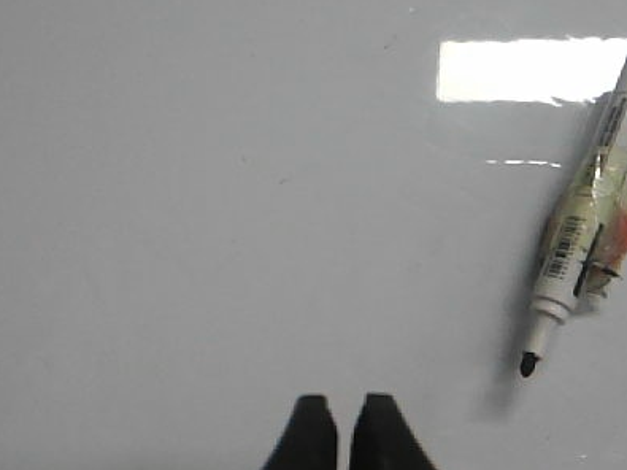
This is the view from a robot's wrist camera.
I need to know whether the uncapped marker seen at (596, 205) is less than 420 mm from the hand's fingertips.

yes

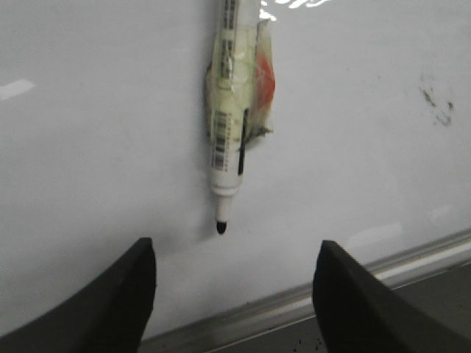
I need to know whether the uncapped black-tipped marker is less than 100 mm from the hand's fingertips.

yes

